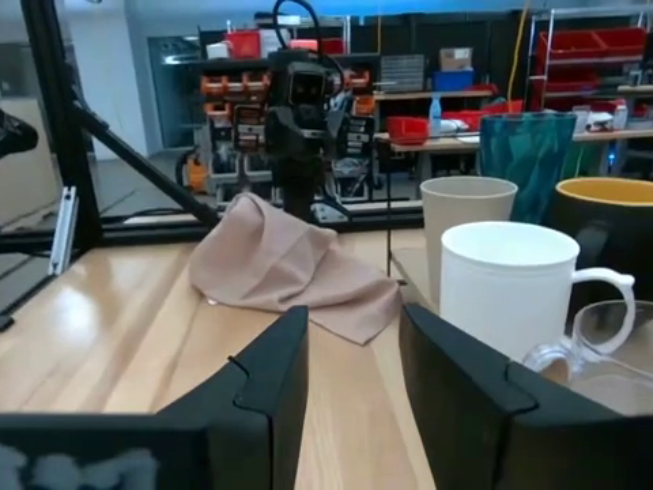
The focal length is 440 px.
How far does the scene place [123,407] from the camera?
1.155 ft

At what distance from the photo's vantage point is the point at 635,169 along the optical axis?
3.884m

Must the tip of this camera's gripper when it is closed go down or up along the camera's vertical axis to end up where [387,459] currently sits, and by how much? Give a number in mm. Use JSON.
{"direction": "down", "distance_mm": 127}

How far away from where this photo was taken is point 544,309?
10.55 inches

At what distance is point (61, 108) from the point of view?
2.116 ft

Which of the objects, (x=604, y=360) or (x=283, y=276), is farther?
(x=283, y=276)

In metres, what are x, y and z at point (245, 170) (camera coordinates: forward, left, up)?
(2.295, 0.427, 0.389)

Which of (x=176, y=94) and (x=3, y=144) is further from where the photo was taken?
(x=176, y=94)

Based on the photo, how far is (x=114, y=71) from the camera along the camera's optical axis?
4.691 m

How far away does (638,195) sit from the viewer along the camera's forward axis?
34.5 cm

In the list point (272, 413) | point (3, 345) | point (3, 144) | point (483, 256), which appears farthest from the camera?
point (3, 144)

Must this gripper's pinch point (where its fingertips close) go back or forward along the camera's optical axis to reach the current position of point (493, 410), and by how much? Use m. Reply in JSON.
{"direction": "back", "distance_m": 0.048}

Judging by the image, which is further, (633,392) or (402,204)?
(402,204)

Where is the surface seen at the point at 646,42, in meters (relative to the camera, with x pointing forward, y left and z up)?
(3.755, -2.685, 1.696)

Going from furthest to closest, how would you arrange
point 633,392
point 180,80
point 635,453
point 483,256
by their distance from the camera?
point 180,80 → point 483,256 → point 633,392 → point 635,453

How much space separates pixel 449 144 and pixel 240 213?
1931 mm

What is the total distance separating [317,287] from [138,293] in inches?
9.17

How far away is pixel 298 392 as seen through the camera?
8.4 centimetres

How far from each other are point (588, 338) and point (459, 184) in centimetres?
21.2

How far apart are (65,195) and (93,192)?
1.73 inches

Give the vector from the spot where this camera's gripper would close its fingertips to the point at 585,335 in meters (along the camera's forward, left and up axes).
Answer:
(0.123, -0.129, -0.028)

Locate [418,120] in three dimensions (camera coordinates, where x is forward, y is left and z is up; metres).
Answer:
(2.288, -0.472, 0.643)

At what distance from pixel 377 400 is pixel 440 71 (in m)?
3.834

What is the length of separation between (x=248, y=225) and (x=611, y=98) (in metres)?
4.310

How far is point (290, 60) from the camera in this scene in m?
0.585

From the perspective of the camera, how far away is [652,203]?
305 millimetres

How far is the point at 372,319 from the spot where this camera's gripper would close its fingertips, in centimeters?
37.1
